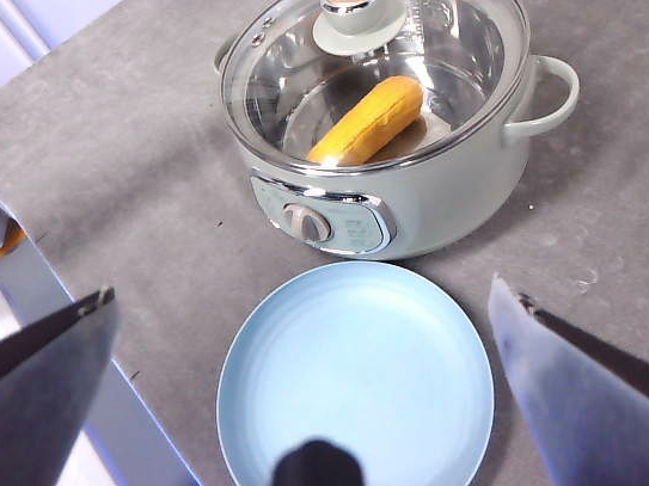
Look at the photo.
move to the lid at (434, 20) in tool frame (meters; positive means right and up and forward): +0.11, +0.05, +0.38
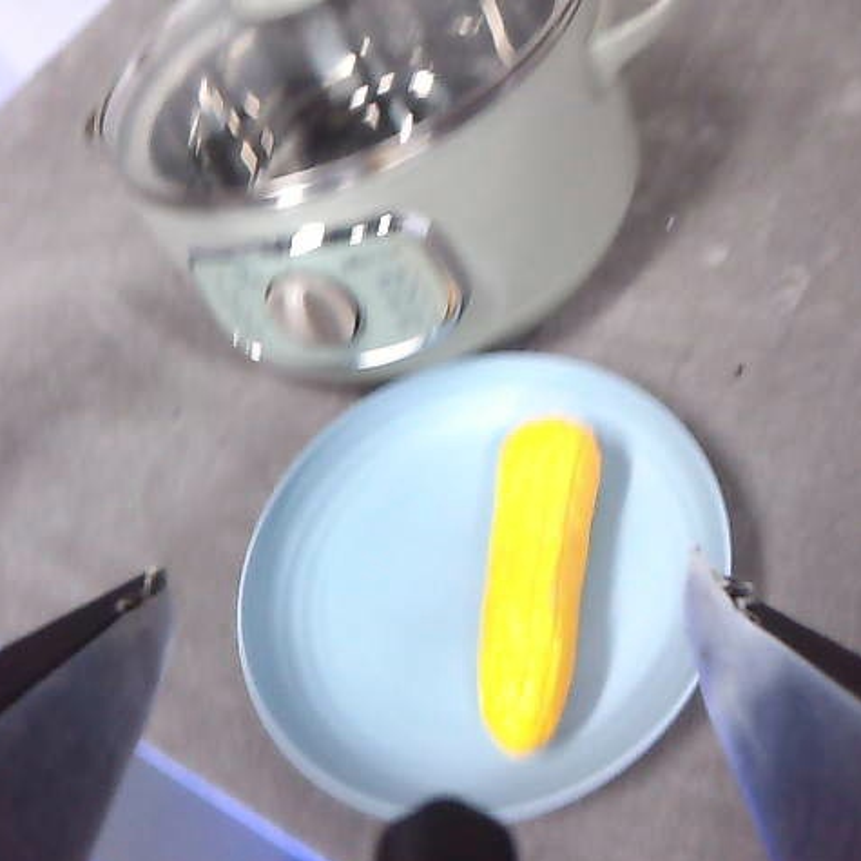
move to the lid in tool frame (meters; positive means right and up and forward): -0.10, +0.08, +0.38
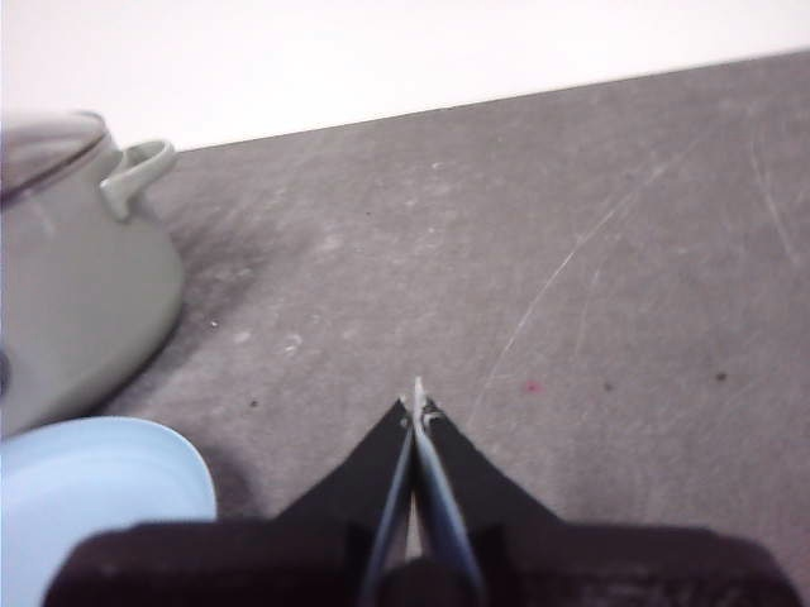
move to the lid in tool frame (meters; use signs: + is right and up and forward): -0.27, +0.03, +0.31
